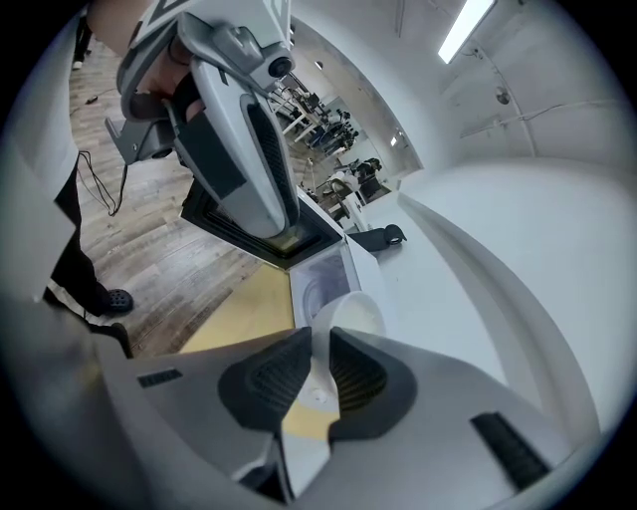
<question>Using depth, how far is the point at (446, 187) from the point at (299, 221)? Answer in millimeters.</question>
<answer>~1997 mm</answer>
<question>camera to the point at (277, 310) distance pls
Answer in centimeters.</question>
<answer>Roughly 43.8 cm from the viewpoint.</answer>
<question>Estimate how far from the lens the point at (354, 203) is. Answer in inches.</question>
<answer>The point at (354, 203) sits about 86.6 in away.</answer>
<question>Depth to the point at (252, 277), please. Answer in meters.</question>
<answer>0.419 m from the camera.</answer>
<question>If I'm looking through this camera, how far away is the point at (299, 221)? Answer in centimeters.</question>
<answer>That's 35.5 cm.</answer>
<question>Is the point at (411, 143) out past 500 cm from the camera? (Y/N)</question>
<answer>N</answer>
